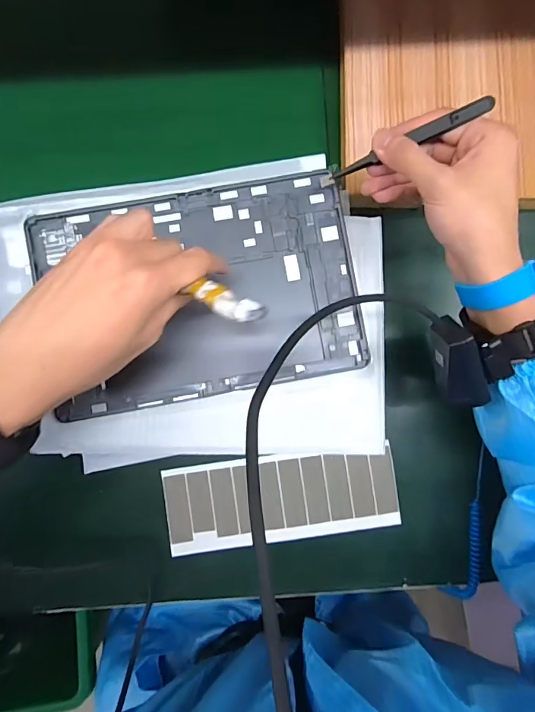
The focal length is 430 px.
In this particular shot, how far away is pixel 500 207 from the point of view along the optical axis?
0.901 ft

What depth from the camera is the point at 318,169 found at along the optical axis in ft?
1.17

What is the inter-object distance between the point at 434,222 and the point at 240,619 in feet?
1.60

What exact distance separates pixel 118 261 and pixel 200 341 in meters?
0.14

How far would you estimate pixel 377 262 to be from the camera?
0.36m

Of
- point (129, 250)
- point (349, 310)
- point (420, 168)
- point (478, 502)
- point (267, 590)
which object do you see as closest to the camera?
point (267, 590)

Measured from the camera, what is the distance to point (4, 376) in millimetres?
224

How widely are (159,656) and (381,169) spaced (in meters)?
0.56

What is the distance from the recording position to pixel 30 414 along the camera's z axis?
0.23 meters

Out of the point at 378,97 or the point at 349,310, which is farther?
the point at 378,97

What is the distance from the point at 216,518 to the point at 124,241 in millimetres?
279

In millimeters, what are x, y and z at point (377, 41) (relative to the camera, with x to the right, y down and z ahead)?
(106, -303, 410)

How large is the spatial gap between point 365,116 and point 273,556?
0.44 metres

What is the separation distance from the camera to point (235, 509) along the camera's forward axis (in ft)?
1.33

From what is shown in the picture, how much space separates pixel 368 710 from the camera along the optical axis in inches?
10.01

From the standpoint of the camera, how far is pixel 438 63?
408 mm

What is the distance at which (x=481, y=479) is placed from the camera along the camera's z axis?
15.62 inches

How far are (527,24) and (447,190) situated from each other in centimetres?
28.9

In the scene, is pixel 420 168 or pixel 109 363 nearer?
pixel 109 363

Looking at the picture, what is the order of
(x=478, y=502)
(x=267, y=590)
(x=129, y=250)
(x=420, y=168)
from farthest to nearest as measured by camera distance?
(x=478, y=502), (x=420, y=168), (x=129, y=250), (x=267, y=590)

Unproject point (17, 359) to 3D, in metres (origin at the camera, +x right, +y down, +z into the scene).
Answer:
(-0.131, 0.002, 0.224)

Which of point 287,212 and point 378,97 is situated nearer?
point 287,212

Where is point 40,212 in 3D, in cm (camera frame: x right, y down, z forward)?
(-18.3, -11.6, 34.5)
